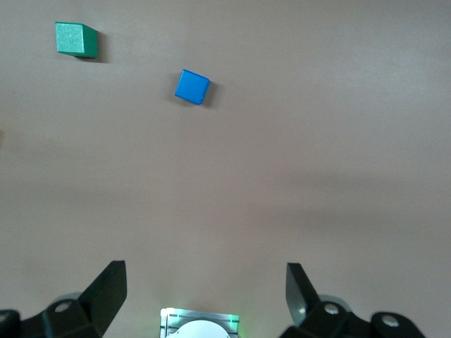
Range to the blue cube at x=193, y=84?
49.1 cm
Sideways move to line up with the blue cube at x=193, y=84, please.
Left: 4.7 cm
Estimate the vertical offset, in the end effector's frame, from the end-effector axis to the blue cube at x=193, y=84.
Up: 17.4 cm
